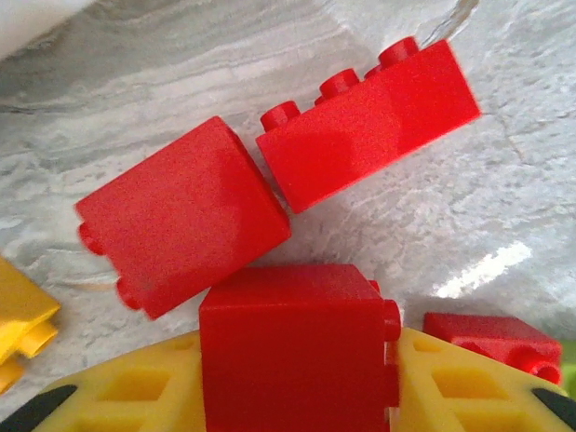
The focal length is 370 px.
- quick q: the red brick near column 292, row 334 farther from cam than point column 35, row 141?
- no
- quick q: point column 560, row 131 farther from cam than point column 100, row 235?
- yes
- quick q: point column 164, row 231 farther from cam than point column 353, row 264?
- no
- What depth would a depth sensor at the camera report for point column 310, row 268? I need it in m. Reply in plain English.
- That's 0.106 metres.
- what depth is point column 529, row 43 at
I need it in m. Reply in plain English.
- 0.109 metres, roughly.
